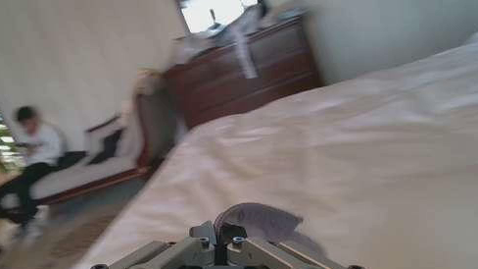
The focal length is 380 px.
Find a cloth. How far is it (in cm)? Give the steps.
Location: (48, 143)
Edge pixels: (43, 123), (43, 162)
Size in the image = 162 - 123 = 39 px
Actual size ~ 42.6 cm
Depth = focal length * actual size / size in the image = 380 * 42.6 / 39 = 415.1 cm
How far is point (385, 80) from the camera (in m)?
1.23
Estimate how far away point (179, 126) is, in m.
3.74
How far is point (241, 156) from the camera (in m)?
1.06
